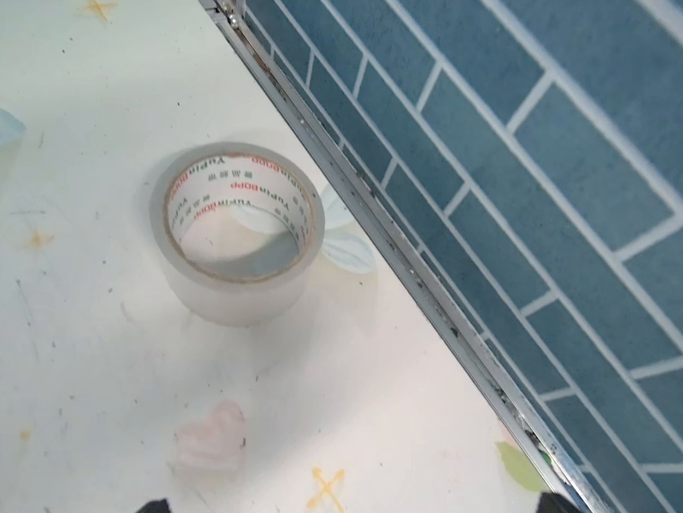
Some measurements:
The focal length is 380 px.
If you want to line up with the tape roll at <239, 230>, is it a left or a right move? Return JSON.
=> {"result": "left"}
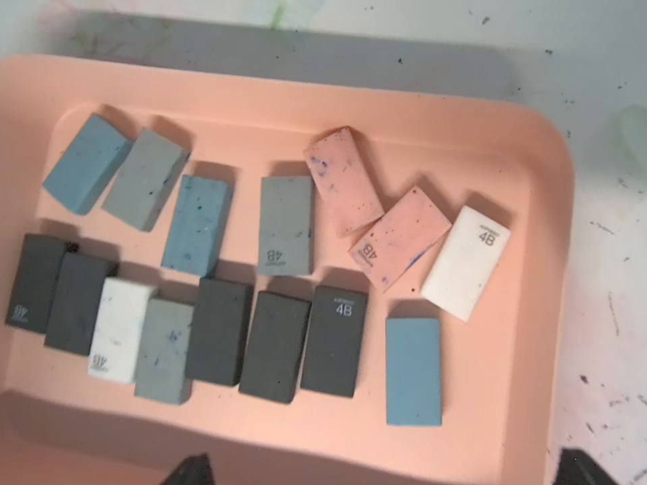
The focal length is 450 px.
If you want to line up with the blue eraser at <414, 371>, is it a left or a right move? Return JSON.
=> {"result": "right"}
